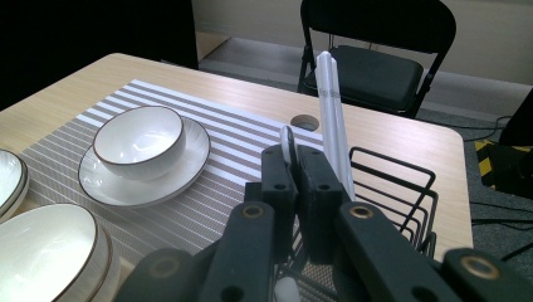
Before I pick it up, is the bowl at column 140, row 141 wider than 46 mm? Yep.
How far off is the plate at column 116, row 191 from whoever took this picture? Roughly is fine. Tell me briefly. 367 mm or so.
